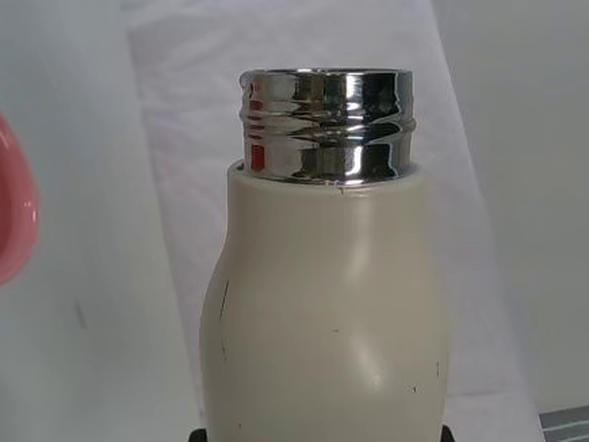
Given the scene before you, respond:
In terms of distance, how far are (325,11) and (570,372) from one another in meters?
0.55

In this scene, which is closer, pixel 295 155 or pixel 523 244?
pixel 295 155

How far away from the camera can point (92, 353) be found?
0.34m

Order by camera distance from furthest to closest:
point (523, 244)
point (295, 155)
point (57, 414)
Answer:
point (523, 244), point (57, 414), point (295, 155)

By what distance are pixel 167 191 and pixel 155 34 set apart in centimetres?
17.7

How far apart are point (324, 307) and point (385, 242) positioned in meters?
0.02

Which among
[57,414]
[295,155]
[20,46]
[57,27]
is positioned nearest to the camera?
[295,155]

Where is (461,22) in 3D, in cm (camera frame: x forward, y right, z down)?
(80.5, 24.4, -28.9)

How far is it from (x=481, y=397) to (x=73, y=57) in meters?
0.46

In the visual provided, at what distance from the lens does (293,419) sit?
0.12 meters

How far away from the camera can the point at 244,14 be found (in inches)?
23.44

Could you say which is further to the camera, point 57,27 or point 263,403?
point 57,27

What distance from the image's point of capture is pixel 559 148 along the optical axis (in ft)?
2.45

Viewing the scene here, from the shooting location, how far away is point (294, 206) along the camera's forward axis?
118mm

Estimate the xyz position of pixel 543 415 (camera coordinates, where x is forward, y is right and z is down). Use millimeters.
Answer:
(685, 333, 259)

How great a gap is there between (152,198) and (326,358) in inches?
16.06

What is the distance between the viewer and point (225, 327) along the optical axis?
131mm

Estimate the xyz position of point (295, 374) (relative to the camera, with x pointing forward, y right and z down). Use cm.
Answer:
(12.2, 0.0, 3.6)

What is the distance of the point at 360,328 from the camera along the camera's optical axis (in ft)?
0.40

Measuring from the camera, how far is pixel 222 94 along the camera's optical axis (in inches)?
23.08

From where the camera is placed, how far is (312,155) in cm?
11.8

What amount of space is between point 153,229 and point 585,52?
64.1cm

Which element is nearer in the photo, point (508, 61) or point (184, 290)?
point (184, 290)
